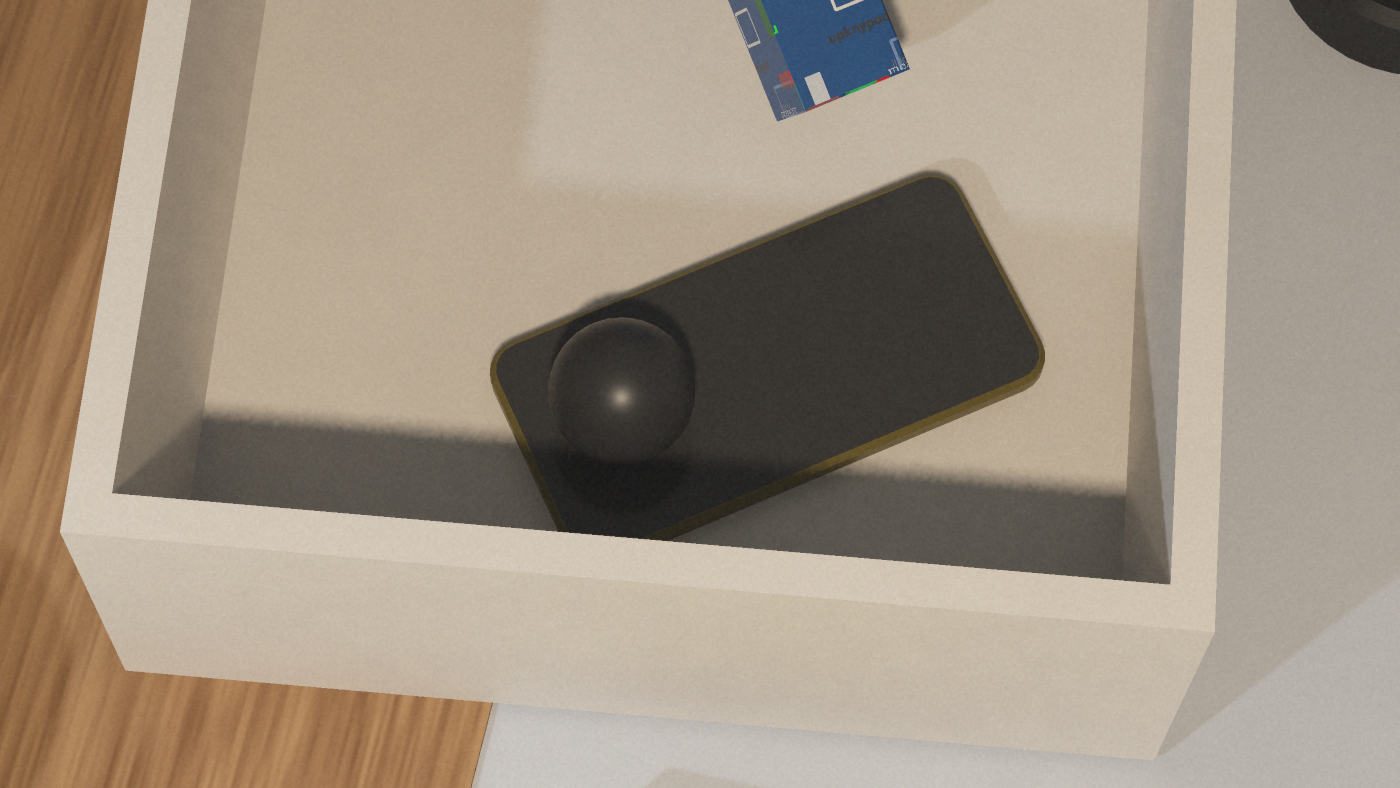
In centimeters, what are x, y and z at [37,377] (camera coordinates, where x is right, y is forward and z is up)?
(-20.0, 105.4, 0.5)

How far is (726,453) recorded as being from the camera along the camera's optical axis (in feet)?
3.397

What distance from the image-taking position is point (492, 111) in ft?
3.562

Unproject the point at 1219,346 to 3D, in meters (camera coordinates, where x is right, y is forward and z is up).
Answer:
(0.138, 0.932, 0.013)

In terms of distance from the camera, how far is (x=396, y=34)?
1.095 metres

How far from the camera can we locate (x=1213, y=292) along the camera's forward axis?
93.8cm

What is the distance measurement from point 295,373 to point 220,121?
79mm

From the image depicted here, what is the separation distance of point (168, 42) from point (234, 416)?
0.134 metres

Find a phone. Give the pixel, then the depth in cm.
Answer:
[791, 361], 104.7 cm

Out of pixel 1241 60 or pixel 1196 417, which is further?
pixel 1241 60

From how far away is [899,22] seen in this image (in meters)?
1.099

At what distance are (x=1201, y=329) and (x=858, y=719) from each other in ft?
0.514

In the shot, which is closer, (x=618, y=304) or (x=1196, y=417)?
(x=1196, y=417)

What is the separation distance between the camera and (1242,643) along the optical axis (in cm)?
103.0

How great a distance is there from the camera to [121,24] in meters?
1.099

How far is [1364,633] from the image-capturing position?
103.1cm

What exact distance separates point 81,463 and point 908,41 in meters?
0.317
